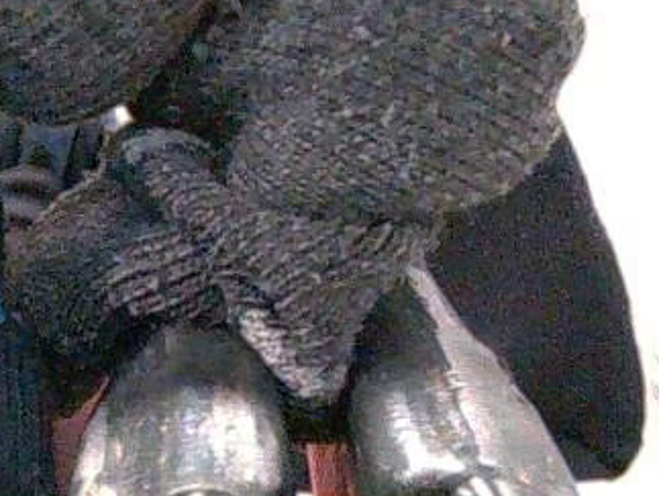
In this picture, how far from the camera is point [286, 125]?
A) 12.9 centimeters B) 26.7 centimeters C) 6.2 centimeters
C) 6.2 centimeters
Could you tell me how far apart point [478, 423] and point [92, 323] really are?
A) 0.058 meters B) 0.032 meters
B) 0.032 meters
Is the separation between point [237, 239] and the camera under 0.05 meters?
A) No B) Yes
A) No
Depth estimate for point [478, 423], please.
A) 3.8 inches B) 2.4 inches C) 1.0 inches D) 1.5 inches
B) 2.4 inches
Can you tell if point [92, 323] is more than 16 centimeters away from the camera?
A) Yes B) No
B) No
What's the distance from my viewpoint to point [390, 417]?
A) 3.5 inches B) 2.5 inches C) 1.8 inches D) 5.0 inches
B) 2.5 inches
